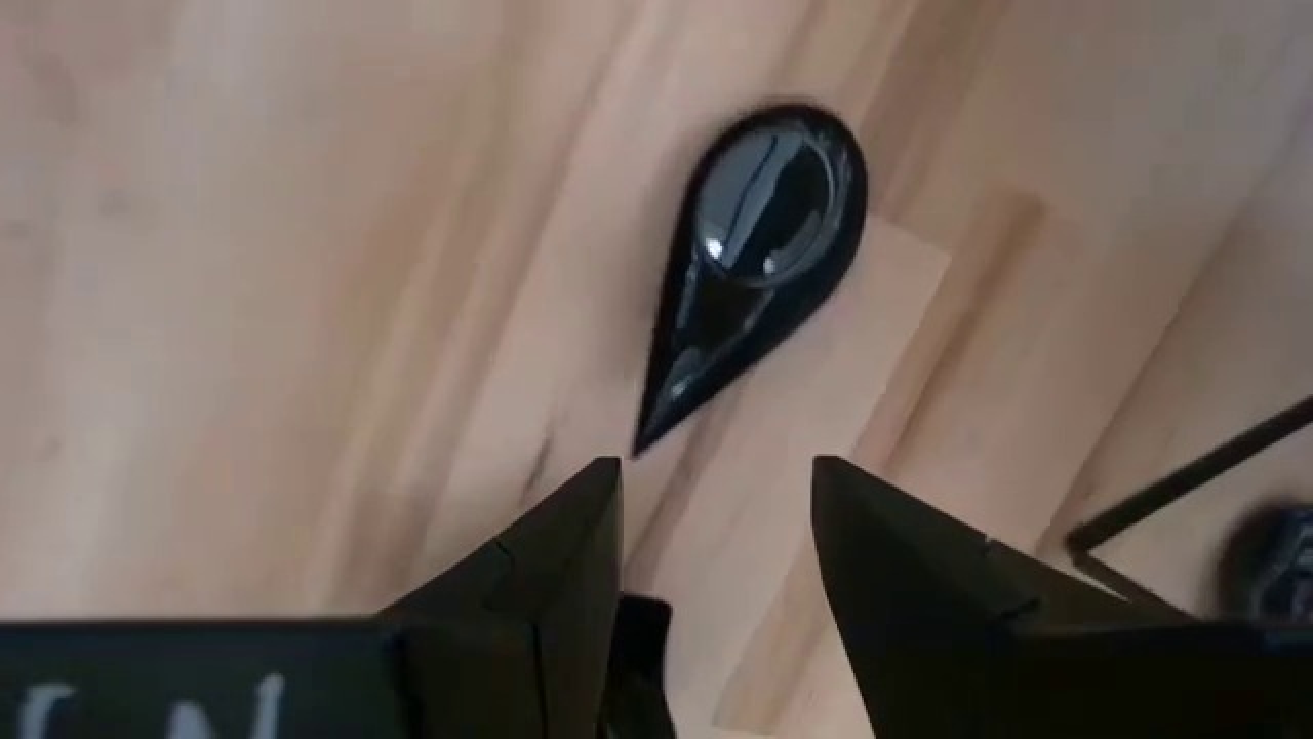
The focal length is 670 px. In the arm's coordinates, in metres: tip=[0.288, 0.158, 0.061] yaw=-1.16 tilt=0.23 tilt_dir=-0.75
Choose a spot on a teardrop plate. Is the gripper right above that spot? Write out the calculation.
Teardrop plate: at (749, 228)
Going straight down, the gripper lands at: (653, 392)
Error right in the image ≈ 0.025 m
Error up in the image ≈ 0.039 m
Image right, in the arm's axes = (cos(yaw), sin(yaw)) = (cos(-1.16), sin(-1.16)) = (0.399, -0.917)
Image up, in the arm's axes = (-sin(yaw), cos(yaw)) = (0.917, 0.399)
Move = error right · image right + error up · image up = 0.025 · (0.399, -0.917) + 0.039 · (0.917, 0.399) = (0.046, -0.007) m
Goal = tip + move = (0.288, 0.158) + (0.046, -0.007) = (0.334, 0.151) m
Length of the move = √(0.046² + (-0.007)²) = 0.047 m
Lined up (within 0.02 m)? 0.047 ≥ 0.02, so no
